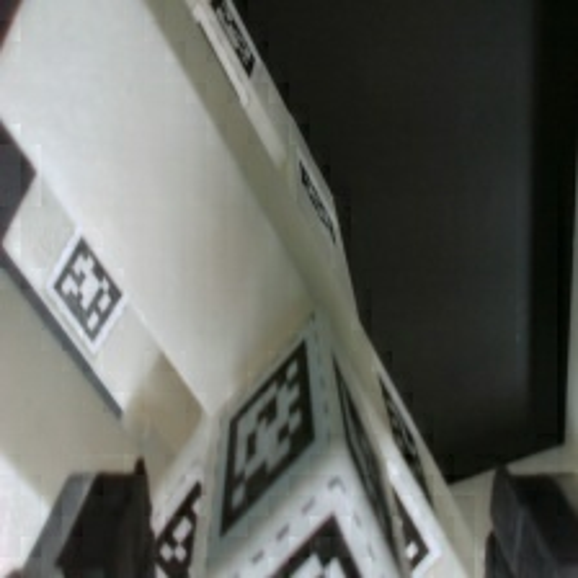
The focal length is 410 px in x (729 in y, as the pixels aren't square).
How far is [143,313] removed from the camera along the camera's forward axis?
0.298 feet

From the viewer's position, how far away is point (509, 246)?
0.199 meters

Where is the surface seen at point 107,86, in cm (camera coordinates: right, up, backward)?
(-3.6, 2.2, -7.9)

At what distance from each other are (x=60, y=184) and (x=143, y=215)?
0.016m

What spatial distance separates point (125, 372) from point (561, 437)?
230 millimetres

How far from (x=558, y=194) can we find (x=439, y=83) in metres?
0.068

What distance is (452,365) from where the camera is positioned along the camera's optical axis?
0.213m

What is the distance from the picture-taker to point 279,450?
73 mm

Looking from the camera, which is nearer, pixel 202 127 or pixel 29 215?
pixel 202 127

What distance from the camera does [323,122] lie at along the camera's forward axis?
0.181 meters

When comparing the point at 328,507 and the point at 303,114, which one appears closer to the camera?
the point at 328,507

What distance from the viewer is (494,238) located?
0.197 m

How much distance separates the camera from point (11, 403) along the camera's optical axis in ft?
0.346

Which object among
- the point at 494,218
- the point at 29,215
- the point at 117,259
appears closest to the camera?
the point at 117,259

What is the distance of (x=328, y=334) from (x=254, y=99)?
3.07 inches

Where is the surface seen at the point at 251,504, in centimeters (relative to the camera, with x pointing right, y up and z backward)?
(-0.7, -2.1, -7.0)

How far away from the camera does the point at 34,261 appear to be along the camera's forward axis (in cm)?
16.9

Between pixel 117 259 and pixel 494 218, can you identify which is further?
pixel 494 218

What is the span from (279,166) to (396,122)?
64 millimetres

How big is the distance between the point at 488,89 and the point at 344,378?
0.443ft

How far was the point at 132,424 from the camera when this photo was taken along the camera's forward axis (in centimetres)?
18.0

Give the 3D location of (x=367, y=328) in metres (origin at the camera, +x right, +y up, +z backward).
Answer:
(0.038, -0.013, -0.206)

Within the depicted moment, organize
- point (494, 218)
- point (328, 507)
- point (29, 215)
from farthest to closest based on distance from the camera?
point (494, 218)
point (29, 215)
point (328, 507)
